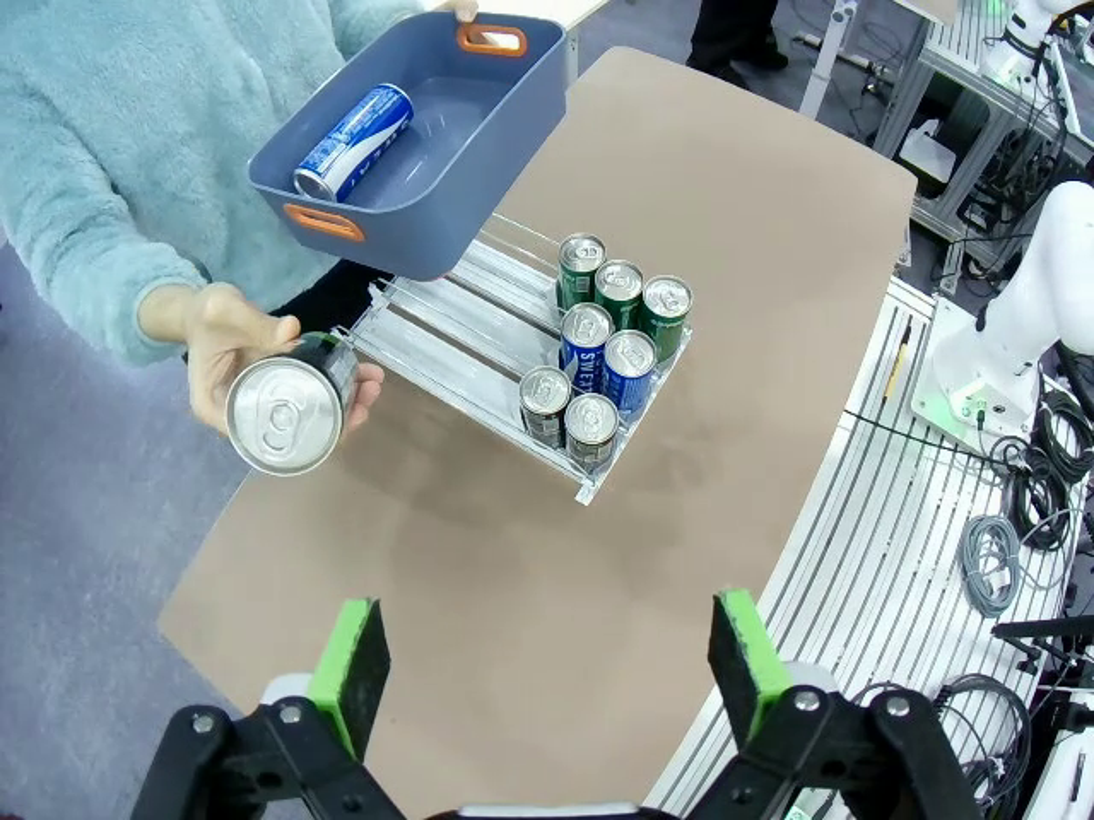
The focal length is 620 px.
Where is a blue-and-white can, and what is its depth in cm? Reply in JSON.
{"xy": [351, 149], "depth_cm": 51.4}
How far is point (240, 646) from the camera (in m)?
0.63
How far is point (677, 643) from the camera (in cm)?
62.5
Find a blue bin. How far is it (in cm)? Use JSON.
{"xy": [404, 221], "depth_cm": 43.9}
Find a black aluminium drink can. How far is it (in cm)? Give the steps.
Pixel: (544, 385)
Edge pixels: (520, 402), (564, 409)
Apparent size = sqrt((564 - 520)^2 + (409 - 402)^2) = 45 px
Actual size: about 4.3 cm
Distance = focal length * actual size / apparent size = 620 * 4.3 / 45 = 59.2 cm
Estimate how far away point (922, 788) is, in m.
0.07
